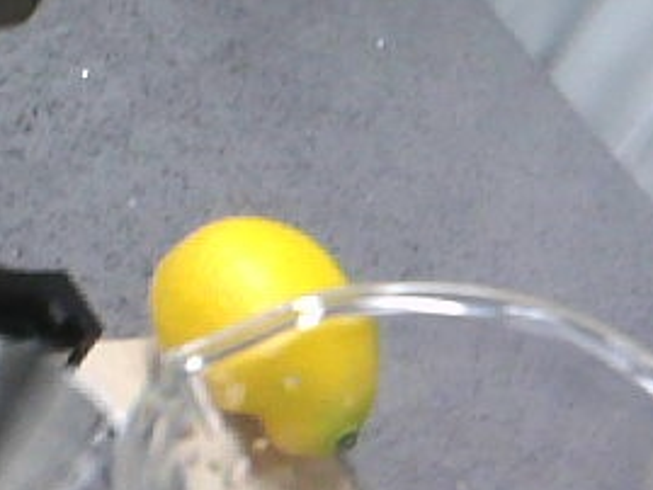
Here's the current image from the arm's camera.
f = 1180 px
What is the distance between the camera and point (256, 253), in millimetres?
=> About 386 mm
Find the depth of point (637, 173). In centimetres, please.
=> About 73.9 cm
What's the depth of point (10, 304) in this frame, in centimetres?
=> About 24.9 cm
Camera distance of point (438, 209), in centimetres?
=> About 61.1 cm
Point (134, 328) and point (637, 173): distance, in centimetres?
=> About 40.0 cm
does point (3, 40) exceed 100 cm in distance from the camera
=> No
